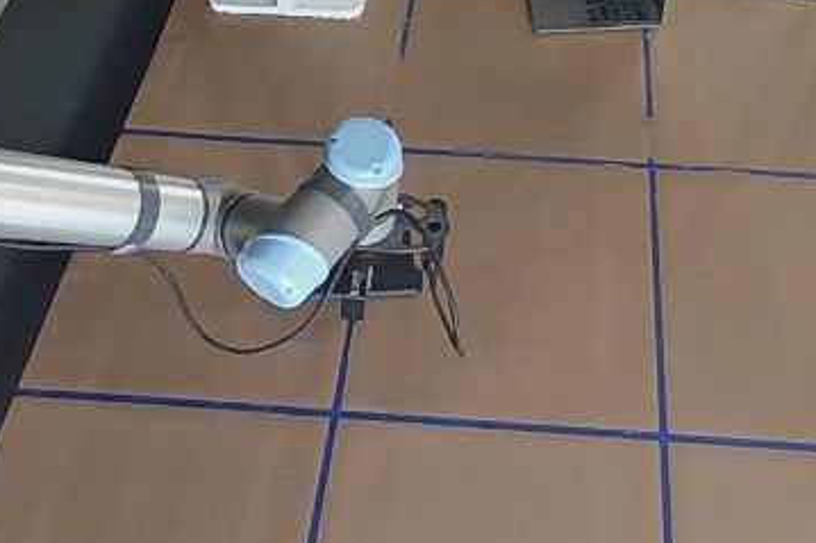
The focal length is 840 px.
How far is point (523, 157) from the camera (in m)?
1.245
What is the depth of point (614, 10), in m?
1.416
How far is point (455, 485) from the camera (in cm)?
97.5
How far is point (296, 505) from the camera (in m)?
0.962
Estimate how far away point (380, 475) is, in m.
0.980
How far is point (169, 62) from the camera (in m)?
1.352
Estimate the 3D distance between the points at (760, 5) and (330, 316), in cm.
88.9
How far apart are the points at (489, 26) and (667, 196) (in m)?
0.427
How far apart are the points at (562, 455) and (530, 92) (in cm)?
56.7
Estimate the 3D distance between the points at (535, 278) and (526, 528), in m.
0.318
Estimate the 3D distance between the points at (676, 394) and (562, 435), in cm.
15.1
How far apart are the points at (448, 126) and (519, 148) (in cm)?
11.4
